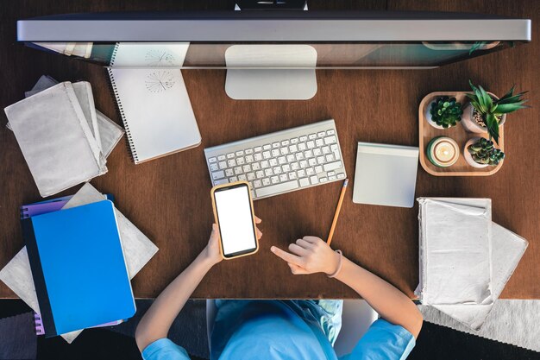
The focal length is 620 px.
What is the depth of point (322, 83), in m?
1.251
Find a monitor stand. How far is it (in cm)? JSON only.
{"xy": [271, 72], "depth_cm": 124.3}
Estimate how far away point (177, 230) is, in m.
1.249
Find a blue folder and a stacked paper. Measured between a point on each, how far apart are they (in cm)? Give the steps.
Blue folder: pixel (78, 268), depth ~ 121.5 cm
Stacked paper: pixel (464, 258), depth ~ 120.5 cm
Difference across the image ~ 75.9 cm
Depth difference = 121.5 - 120.5 = 1.0 cm
Straight-line distance = sqrt(difference across the image**2 + depth difference**2) = sqrt(75.9**2 + 1.0**2) = 75.9 cm
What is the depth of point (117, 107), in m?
1.236
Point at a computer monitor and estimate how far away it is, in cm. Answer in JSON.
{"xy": [279, 41], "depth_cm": 92.7}
